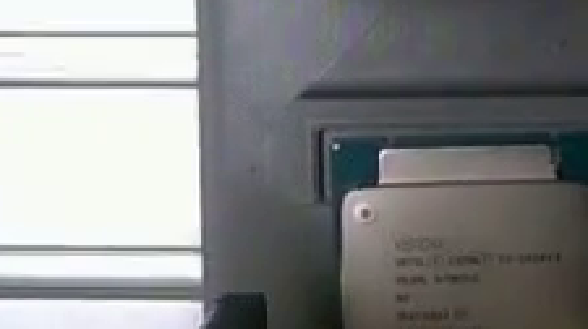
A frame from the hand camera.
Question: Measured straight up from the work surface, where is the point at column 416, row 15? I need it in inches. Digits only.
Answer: 0.0

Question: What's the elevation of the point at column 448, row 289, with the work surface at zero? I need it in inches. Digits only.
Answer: 0.7

